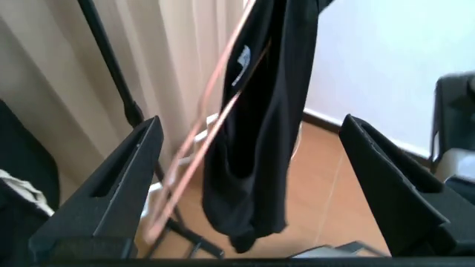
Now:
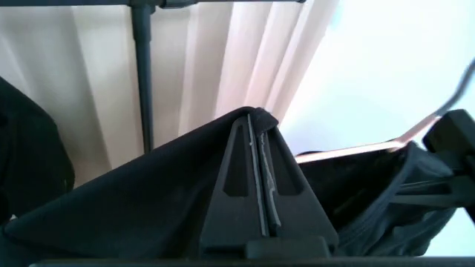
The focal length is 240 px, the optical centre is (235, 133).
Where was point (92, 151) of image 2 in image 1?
[63, 129]
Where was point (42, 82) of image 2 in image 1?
out of view
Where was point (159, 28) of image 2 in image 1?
out of view
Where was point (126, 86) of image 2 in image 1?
[65, 43]
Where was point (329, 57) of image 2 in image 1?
out of view
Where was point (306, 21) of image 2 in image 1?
out of view
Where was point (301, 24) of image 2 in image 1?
out of view
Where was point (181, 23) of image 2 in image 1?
out of view
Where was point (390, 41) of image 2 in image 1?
out of view
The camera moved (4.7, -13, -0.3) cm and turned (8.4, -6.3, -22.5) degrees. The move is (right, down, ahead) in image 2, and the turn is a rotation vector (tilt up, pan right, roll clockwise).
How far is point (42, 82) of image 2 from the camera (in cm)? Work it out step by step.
Match in image 1: out of view, so can't triangulate
Estimated depth ≈ 49.6 cm
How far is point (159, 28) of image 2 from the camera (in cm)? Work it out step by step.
Match in image 1: out of view, so can't triangulate
Estimated depth ≈ 60.9 cm
